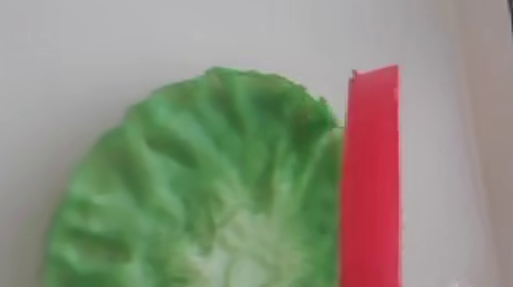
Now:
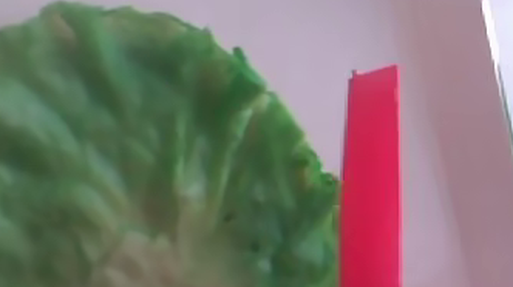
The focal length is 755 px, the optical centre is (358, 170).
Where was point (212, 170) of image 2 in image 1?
[297, 175]
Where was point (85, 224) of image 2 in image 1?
[215, 201]
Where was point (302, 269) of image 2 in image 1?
hidden
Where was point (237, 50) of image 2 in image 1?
[322, 99]
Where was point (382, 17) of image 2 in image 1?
[441, 76]
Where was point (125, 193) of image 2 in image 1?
[240, 184]
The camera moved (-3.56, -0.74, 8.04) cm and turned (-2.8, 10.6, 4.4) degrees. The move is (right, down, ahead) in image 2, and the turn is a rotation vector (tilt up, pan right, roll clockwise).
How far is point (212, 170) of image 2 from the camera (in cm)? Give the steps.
In image 1: (297, 175)
Lens distortion: small
Corrected for the turn = (297, 175) rotated by (2.8, -10.6, -4.4) degrees = (152, 148)
Shift in x = 152 − 212 = -60 px
Pixels from centre = 152 − 358 = -206 px
Depth = (focal length × move right − pixels from centre × move ahead) / shift = (755 × (-3.56) − (-206) × 8.04) / (-60) = (-2687.8 − (-1656.24)) / (-60) = -1031.56 / (-60) = 17.2 cm
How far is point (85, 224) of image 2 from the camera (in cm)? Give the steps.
In image 1: (215, 201)
Lens distortion: small
Corrected for the turn = (215, 201) rotated by (2.8, -10.6, -4.4) degrees = (65, 182)
Shift in y = 182 − 224 = -42 px
Pixels from centre = 182 − 170 = 12 px
Depth = (focal length × move down − pixels from centre × move ahead) / shift = (755 × (-0.74) − 12 × 8.04) / (-42) = (-558.7 − 96.48) / (-42) = -655.18 / (-42) = 15.6 cm
